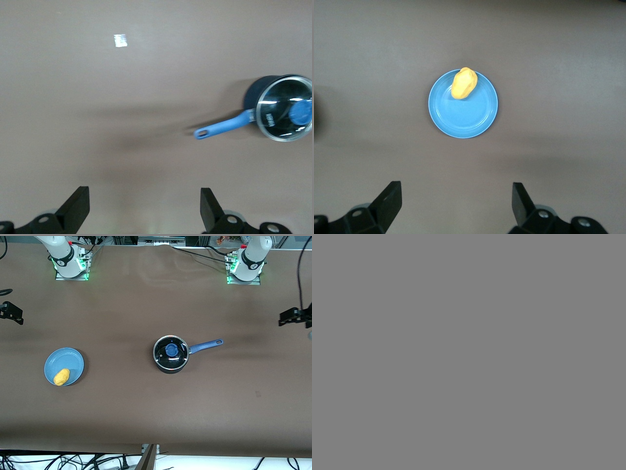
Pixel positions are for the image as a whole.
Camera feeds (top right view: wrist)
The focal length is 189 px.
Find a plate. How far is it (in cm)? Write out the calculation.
Pixel: (463, 114)
Opposite edges: (428, 100), (497, 108)
Size in the image = sqrt((497 - 428)**2 + (108 - 100)**2) = 69 px
True size ~ 20.3 cm
Distance from the camera = focal length * true size / size in the image = 189 * 20.3 / 69 = 55.6 cm
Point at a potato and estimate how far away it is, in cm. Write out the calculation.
Pixel: (463, 83)
Opposite edges: (452, 96), (473, 71)
Size in the image = sqrt((473 - 452)**2 + (96 - 71)**2) = 33 px
True size ~ 8.8 cm
Distance from the camera = focal length * true size / size in the image = 189 * 8.8 / 33 = 50.4 cm
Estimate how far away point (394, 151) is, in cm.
58.6
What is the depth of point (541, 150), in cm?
58.2
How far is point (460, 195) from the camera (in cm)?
60.3
